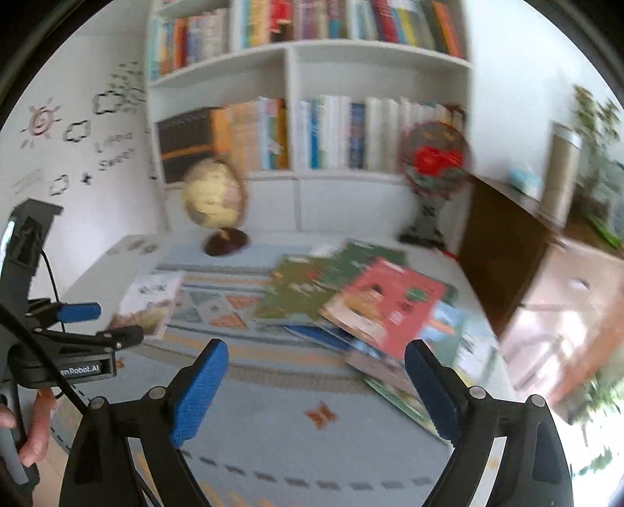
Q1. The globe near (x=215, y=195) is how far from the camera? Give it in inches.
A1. Estimated at 19.6 in.

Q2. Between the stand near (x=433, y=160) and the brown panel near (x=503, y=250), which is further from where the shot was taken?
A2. It would be the stand.

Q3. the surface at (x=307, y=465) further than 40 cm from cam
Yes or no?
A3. no

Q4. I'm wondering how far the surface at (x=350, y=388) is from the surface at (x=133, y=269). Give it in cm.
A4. That's roughly 68.7 cm.

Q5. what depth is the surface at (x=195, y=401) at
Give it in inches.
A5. It's about 3.0 in away.

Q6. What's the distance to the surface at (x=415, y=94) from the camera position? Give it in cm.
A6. Depth: 56.5 cm.

